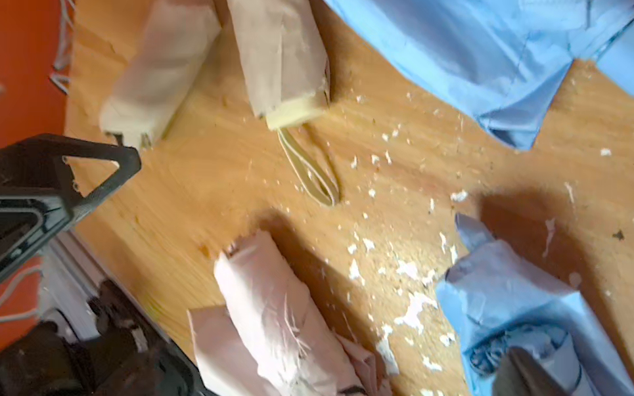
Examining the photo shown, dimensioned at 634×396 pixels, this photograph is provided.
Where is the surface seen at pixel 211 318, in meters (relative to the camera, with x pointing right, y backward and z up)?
(-0.092, -0.413, -0.095)

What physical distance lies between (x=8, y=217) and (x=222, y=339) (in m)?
0.205

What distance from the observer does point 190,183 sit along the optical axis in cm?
46.0

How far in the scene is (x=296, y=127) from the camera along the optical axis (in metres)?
0.352

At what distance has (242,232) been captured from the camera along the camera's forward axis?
41.5 centimetres

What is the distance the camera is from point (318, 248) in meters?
0.356

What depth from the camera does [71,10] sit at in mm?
623

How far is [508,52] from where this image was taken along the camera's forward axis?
0.761 feet

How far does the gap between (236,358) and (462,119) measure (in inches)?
10.16

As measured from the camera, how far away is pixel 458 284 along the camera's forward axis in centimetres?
21.3

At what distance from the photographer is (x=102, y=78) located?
21.85 inches

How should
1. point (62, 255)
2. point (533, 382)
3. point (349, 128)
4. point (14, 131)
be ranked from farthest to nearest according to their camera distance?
point (62, 255), point (14, 131), point (349, 128), point (533, 382)

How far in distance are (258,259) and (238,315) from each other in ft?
0.134

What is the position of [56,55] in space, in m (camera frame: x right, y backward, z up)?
(-0.380, -0.634, 0.196)

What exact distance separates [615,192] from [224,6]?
0.332 m

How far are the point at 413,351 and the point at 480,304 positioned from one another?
0.359ft

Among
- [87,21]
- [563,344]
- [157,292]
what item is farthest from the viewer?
[87,21]

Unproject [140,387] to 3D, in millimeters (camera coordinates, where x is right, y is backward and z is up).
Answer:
(-33, -90, -32)

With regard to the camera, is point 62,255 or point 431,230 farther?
point 62,255

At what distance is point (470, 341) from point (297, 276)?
0.164 meters

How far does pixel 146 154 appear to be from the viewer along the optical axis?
1.667 ft

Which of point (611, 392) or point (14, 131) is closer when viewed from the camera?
point (611, 392)

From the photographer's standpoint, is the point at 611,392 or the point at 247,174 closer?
the point at 611,392
